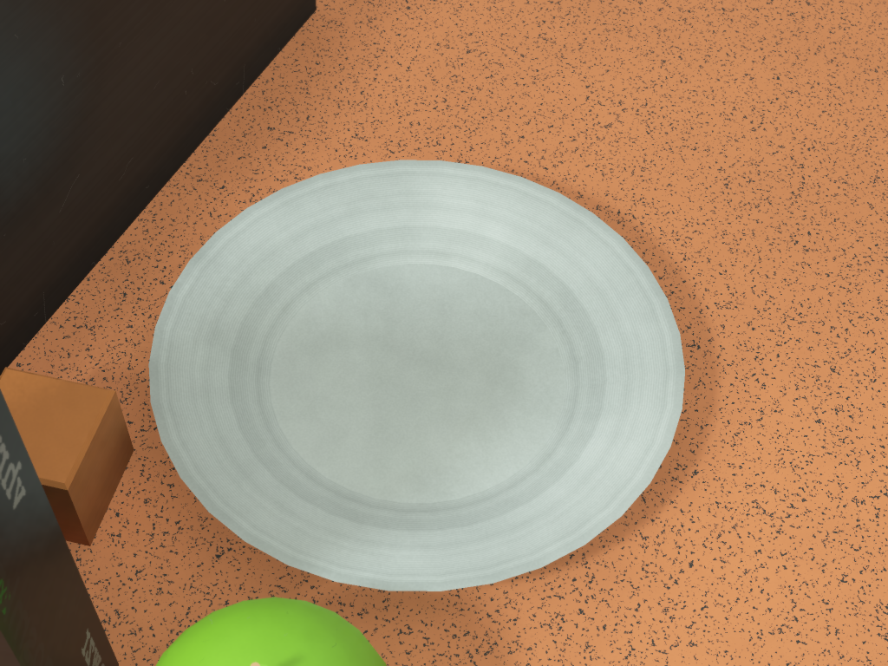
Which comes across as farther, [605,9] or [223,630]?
[605,9]

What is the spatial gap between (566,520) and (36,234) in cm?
20.7

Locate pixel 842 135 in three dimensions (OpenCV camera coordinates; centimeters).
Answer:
(16.7, -8.3, 55.0)

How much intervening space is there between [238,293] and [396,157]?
3.98 inches

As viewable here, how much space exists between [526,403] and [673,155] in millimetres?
144

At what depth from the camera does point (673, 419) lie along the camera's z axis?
1.433 feet

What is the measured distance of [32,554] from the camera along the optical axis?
12.37 inches

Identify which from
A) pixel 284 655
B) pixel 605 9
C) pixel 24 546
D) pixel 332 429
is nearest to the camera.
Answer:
pixel 24 546

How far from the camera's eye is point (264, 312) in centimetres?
47.6

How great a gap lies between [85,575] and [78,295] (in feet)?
0.385

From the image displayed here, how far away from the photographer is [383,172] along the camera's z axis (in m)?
0.505

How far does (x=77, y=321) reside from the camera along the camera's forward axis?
0.482 meters

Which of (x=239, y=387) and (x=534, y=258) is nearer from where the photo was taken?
(x=239, y=387)

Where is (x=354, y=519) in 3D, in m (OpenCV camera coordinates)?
(-0.029, 0.060, 0.422)

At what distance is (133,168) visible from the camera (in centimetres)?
49.7

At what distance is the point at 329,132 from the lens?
1.788ft

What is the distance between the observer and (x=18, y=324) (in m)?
0.465
